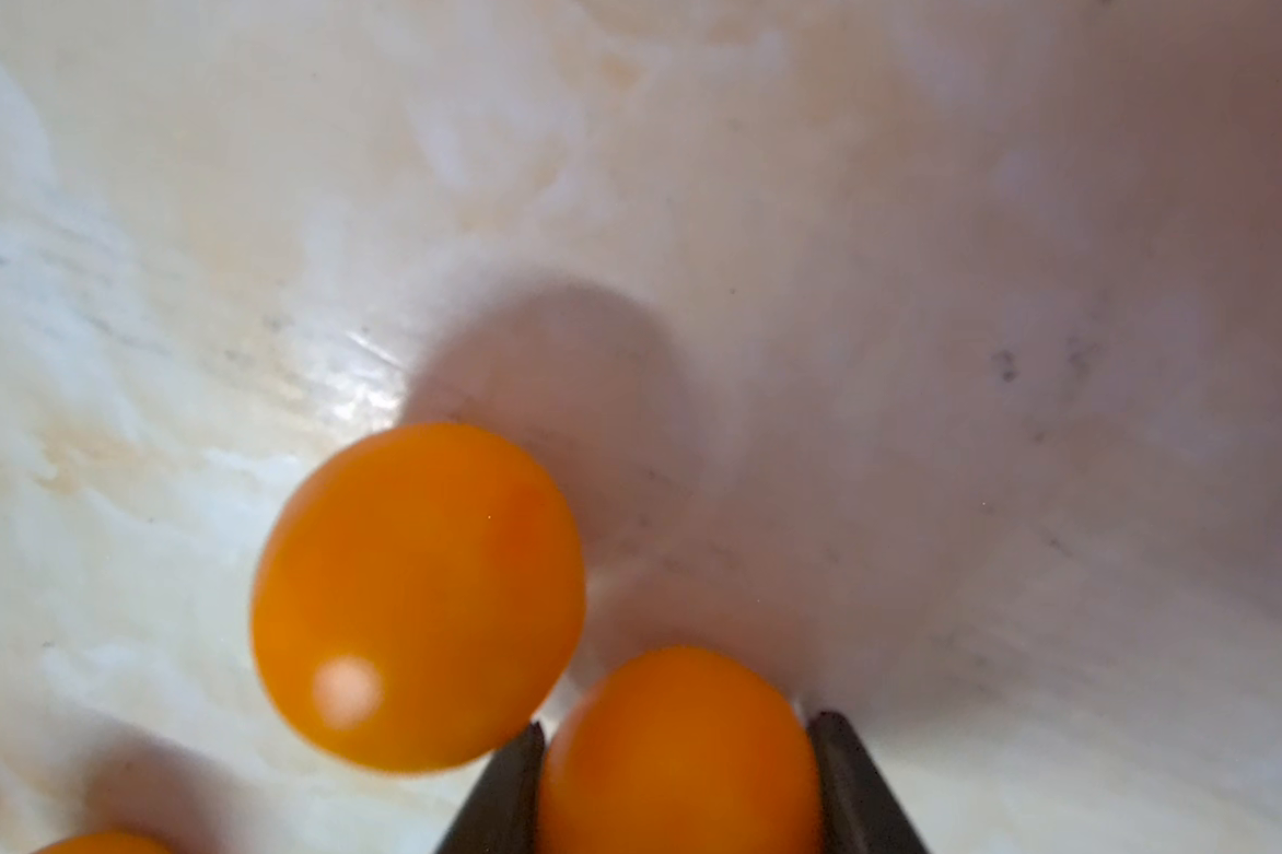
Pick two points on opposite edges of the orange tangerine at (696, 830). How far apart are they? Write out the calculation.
Physical size ≈ 2.9 cm
Opposite edges: (537, 835), (821, 827)
Apparent size = sqrt((821 - 537)^2 + (835 - 827)^2) = 284 px
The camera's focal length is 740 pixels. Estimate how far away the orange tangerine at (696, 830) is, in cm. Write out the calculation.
Depth = focal length * physical size / apparent size = 740 * 2.9 / 284 = 7.6 cm
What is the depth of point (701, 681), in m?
0.08
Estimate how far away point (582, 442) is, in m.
0.09
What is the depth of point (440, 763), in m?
0.07
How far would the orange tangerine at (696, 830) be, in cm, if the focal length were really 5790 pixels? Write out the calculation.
Depth = focal length * physical size / apparent size = 5790 * 2.9 / 284 = 59.1 cm
